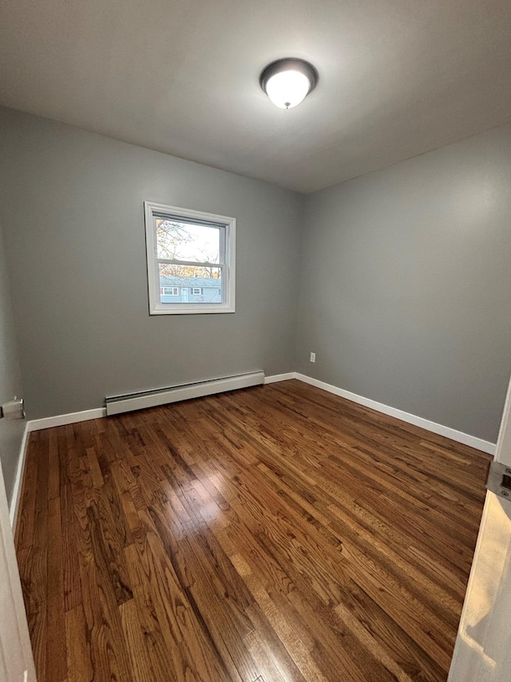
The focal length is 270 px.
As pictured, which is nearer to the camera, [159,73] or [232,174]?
[159,73]

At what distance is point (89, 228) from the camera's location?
7.73ft

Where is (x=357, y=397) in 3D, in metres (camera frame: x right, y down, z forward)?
(1.20, 0.67, 3.07)

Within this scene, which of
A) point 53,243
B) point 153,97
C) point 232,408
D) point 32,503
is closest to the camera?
point 32,503

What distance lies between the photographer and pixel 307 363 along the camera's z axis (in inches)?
147

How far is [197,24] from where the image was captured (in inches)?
53.0

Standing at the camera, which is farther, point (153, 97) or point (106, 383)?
point (106, 383)

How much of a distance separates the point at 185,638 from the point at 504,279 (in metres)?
2.87

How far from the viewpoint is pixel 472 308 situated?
2173 millimetres

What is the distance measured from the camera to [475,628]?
52cm

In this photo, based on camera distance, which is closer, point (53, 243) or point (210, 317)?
point (53, 243)

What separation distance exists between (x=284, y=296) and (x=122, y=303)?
2.01 meters

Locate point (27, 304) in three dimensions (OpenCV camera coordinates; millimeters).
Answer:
(-1843, -291, 2191)

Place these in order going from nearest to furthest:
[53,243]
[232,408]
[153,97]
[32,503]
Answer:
[32,503] → [153,97] → [53,243] → [232,408]

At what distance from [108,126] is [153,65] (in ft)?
2.77

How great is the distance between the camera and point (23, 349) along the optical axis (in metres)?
2.21

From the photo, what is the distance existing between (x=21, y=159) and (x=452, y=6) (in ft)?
9.09

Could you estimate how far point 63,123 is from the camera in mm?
2164

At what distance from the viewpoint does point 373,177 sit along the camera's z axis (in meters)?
2.77

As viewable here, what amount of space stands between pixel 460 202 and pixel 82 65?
111 inches

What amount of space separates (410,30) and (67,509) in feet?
10.1

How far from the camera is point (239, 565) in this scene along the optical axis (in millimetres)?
1197

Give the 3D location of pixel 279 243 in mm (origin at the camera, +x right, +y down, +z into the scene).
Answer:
(323, -1251, 3466)
